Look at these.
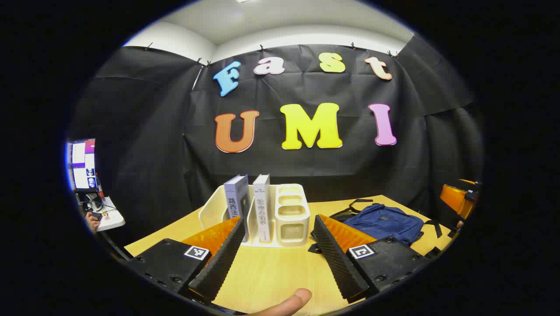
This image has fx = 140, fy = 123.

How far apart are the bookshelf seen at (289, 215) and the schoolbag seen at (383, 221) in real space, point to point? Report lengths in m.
about 0.352 m
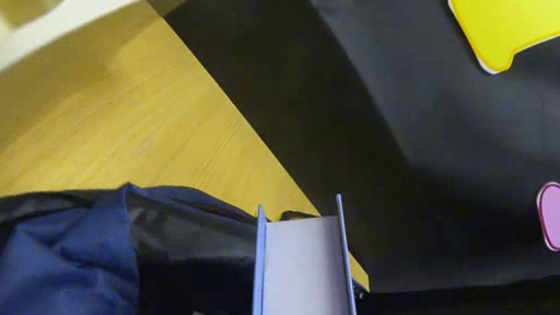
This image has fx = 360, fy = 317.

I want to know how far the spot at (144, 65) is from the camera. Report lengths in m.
about 0.359 m
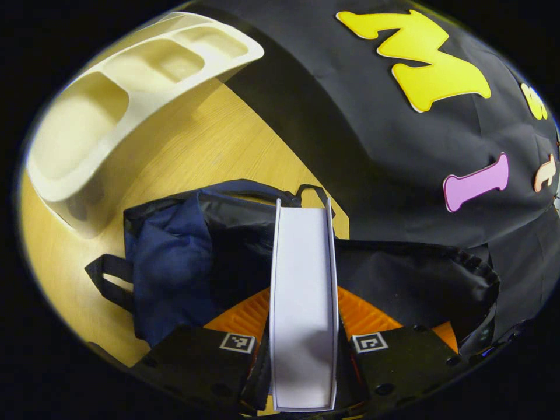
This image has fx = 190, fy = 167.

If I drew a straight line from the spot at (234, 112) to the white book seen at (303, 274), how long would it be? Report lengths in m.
about 0.387 m
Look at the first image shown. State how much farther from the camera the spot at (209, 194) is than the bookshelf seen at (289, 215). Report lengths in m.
about 0.438 m
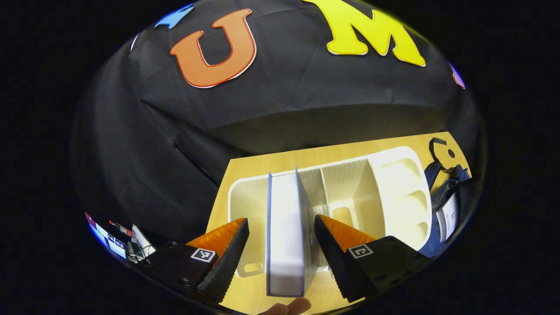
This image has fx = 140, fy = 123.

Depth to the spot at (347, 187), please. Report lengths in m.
about 0.264 m
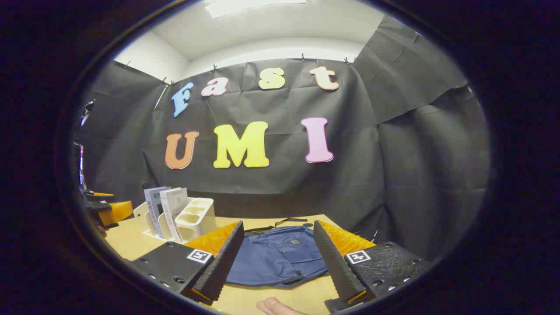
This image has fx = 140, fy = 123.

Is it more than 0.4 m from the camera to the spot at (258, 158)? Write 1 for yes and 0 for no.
1
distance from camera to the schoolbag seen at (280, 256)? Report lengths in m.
about 0.331 m
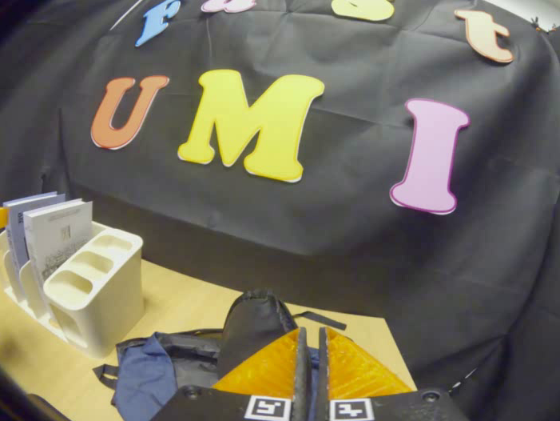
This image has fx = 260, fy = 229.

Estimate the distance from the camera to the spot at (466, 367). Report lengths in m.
about 0.503 m
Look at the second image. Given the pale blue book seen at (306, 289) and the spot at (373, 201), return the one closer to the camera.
the pale blue book seen at (306, 289)
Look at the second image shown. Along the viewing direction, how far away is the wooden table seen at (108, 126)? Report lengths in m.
about 0.277 m
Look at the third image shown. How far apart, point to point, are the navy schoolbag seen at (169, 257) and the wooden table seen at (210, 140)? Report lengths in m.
about 0.225 m
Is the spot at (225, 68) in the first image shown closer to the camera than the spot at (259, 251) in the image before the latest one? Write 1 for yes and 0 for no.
0
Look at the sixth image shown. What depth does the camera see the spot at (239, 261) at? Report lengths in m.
about 0.661 m
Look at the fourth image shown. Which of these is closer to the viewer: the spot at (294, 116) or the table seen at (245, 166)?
the spot at (294, 116)
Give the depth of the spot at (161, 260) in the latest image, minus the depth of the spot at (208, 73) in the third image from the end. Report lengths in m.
0.433 m
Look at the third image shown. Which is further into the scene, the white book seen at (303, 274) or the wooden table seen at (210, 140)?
the wooden table
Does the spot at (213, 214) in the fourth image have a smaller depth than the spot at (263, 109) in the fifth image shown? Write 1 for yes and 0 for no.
1
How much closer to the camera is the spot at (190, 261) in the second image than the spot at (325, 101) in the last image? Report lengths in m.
0.404 m
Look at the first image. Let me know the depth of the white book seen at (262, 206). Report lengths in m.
about 0.375 m
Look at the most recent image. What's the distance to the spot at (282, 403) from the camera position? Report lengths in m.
about 0.057 m
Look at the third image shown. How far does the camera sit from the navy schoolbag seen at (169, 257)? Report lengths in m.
about 0.163 m
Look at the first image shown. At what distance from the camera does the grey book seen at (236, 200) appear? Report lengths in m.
about 0.362 m
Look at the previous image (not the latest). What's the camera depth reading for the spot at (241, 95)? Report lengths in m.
about 0.894 m
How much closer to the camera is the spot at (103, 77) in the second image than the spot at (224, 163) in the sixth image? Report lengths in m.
0.368 m
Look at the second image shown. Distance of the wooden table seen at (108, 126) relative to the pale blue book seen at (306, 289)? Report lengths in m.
about 0.238 m
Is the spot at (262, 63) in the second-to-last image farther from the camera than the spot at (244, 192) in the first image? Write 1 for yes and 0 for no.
1
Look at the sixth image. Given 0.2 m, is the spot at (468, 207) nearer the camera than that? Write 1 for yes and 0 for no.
0
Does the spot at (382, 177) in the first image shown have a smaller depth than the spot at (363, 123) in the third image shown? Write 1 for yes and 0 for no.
0
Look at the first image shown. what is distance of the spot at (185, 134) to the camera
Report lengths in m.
about 0.789 m
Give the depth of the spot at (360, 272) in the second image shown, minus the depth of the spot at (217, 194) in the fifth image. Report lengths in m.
-0.217 m
